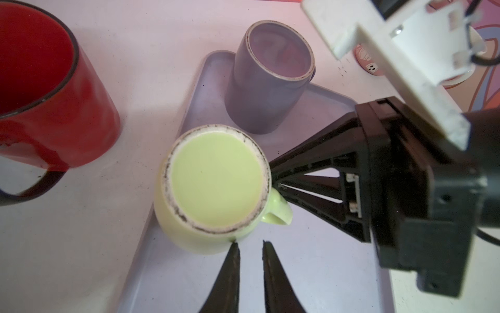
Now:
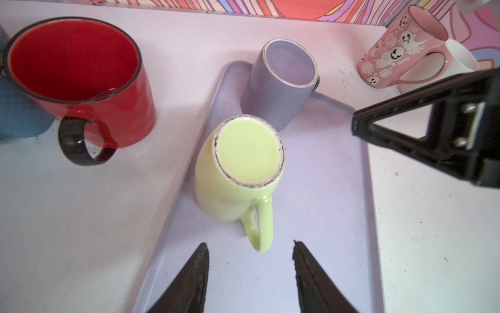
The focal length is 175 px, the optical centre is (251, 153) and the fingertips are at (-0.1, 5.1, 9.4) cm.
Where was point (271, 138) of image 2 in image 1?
[252, 159]
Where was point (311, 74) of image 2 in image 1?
[307, 63]
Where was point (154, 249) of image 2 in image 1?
[122, 289]
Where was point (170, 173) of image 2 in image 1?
[140, 194]
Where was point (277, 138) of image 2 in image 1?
[261, 157]
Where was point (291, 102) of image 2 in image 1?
[282, 99]
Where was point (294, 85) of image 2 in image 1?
[286, 78]
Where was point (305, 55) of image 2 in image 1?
[298, 41]
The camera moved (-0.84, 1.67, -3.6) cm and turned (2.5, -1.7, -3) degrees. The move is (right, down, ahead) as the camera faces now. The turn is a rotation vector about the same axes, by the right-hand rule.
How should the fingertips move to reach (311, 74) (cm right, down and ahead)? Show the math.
In image 1: (307, 63)
Lens distortion: small
Without the rotation = (307, 63) rotated by (-2.5, 1.7, 3) degrees = (316, 75)
Disparity in x = 316 − 311 = 5 px, too small to triangulate
Estimated depth ≈ 21.6 cm
Right of the camera ≈ 7.4 cm
Down from the camera ≈ -9.2 cm
From the fingertips = (right, down, depth) − fingertips = (7.4, -9.2, 21.6) − (-0.1, 5.1, 9.4) = (7.5, -14.3, 12.2) cm
If I closed now, would that point be between the fingertips? no
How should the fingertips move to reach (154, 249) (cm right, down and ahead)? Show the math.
In image 1: (122, 289)
Lens distortion: small
Without the rotation = (122, 289) rotated by (-2.5, 1.7, 3) degrees = (118, 291)
Disparity in y = 291 − 249 = 42 px
Pixels from centre = 291 − 153 = 138 px
Depth = (focal length × move down − pixels from centre × move ahead) / disparity = (175 × 1.67 − 138 × (-3.6)) / 42 = (292.25 − (-496.8)) / 42 = 789.05 / 42 = 18.8 cm
Right of the camera ≈ -10.5 cm
Down from the camera ≈ 9.6 cm
From the fingertips = (right, down, depth) − fingertips = (-10.5, 9.6, 18.8) − (-0.1, 5.1, 9.4) = (-10.4, 4.5, 9.4) cm
If I closed now, would that point be between the fingertips? no
